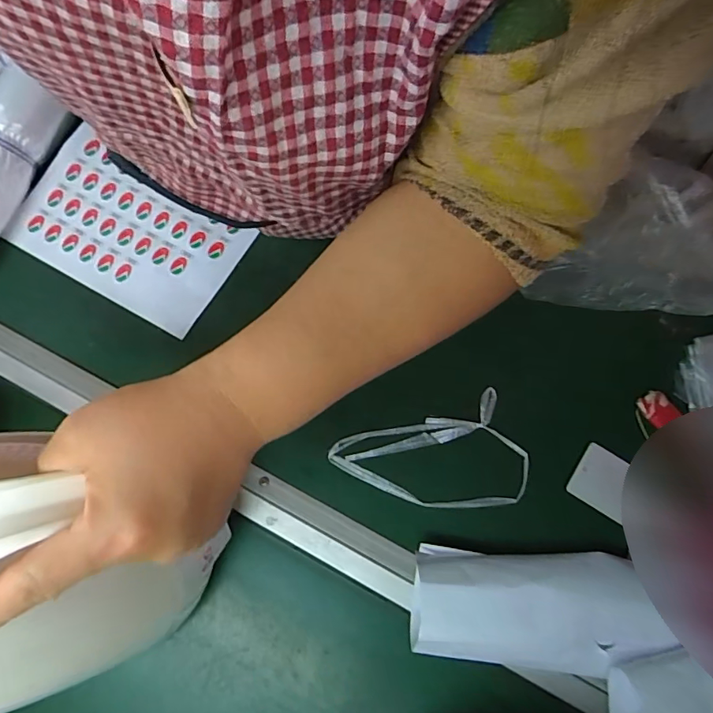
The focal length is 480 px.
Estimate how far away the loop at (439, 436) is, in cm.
41.8
